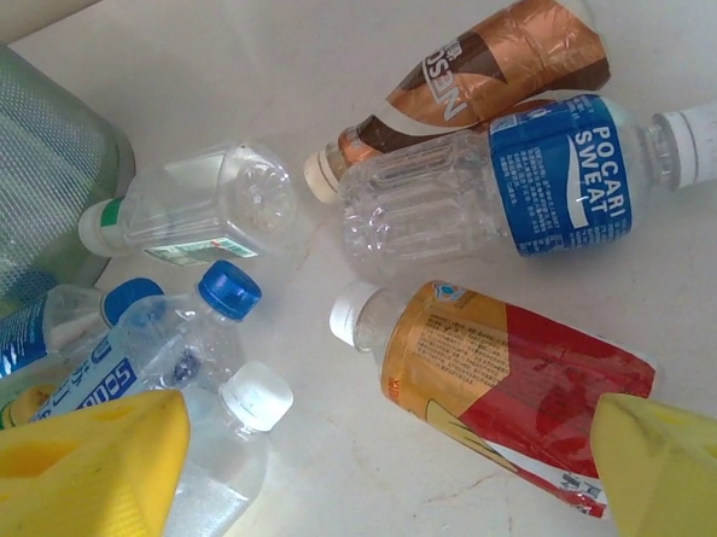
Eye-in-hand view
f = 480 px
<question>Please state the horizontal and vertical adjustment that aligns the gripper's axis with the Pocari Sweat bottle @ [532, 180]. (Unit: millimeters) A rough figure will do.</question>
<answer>right 55 and up 13</answer>
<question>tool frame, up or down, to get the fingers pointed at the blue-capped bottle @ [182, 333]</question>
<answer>down</answer>
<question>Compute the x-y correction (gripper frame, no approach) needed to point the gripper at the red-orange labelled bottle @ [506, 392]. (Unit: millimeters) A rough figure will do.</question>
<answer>right 40 and down 45</answer>
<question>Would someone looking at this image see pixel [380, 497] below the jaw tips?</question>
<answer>yes</answer>
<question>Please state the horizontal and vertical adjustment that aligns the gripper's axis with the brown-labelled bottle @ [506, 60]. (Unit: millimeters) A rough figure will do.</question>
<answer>right 52 and up 52</answer>
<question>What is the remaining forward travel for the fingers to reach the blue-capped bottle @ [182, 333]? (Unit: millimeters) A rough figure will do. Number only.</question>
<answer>132</answer>
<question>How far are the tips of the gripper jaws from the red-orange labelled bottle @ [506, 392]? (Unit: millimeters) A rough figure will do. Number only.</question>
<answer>80</answer>
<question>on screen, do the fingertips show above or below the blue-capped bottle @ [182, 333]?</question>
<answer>below</answer>
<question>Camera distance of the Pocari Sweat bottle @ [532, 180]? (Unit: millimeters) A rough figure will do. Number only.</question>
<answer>183</answer>
